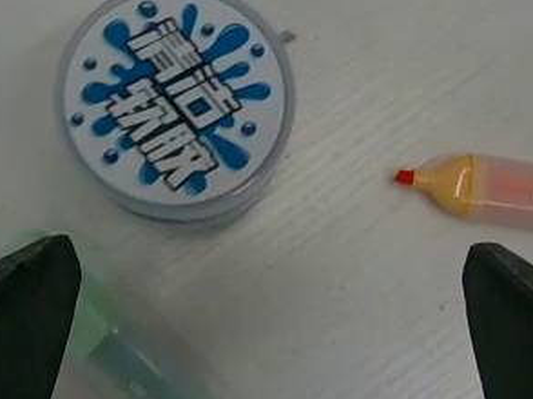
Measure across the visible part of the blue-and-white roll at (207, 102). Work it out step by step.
Real size ≈ 6.2 cm
Endpoints: (58, 102), (294, 102)
Size in pixels = 294 - 58 = 236 px
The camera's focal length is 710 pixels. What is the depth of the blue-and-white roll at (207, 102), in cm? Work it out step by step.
Depth = focal length · real size / size in pixels = 710 · 6.2 / 236 = 18.7 cm
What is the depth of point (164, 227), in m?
0.251
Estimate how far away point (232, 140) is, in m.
0.188
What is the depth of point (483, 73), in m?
0.269
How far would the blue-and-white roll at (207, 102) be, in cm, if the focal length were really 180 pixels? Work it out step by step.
Depth = focal length · real size / size in pixels = 180 · 6.2 / 236 = 4.7 cm
